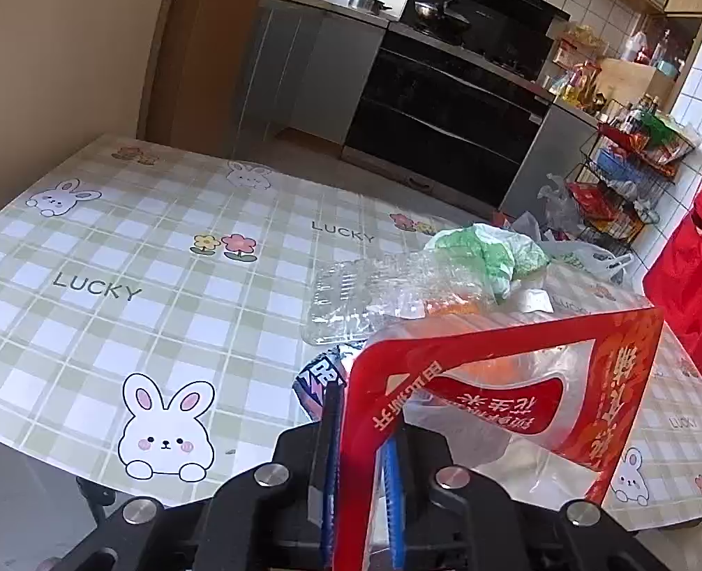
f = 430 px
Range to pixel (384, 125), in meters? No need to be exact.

2.12 meters

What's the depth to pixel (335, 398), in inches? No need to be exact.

4 inches

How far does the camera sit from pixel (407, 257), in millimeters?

438 millimeters

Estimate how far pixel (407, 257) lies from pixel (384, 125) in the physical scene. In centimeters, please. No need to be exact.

186 centimeters

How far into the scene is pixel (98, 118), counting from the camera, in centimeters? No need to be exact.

61 centimeters

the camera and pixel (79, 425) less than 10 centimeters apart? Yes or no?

no

